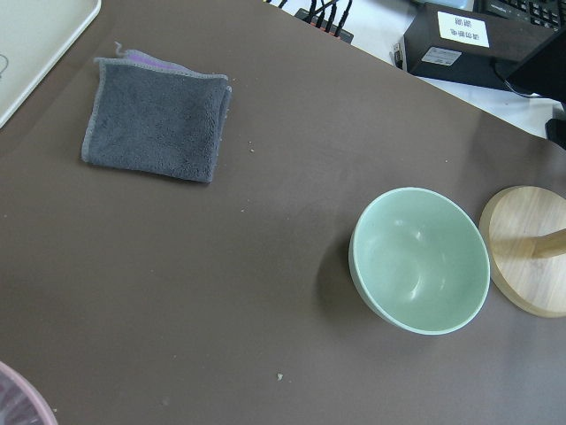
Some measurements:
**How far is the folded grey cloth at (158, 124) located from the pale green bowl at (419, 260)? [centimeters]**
29.4 cm.

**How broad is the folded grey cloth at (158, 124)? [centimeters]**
12.7 cm.

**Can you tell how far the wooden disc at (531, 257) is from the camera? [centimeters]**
44.7 cm.

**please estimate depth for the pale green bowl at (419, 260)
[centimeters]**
41.3 cm.

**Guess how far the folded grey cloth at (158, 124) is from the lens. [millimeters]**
405 mm.

